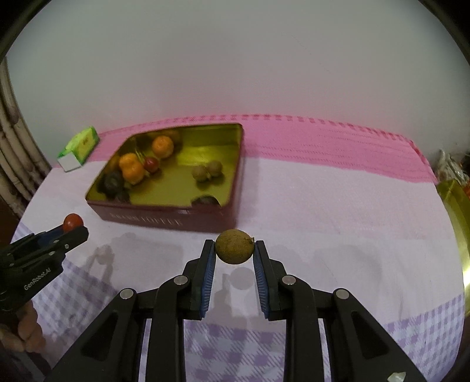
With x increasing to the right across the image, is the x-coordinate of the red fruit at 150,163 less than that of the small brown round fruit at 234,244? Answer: yes
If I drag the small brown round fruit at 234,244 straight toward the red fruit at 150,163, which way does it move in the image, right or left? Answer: left
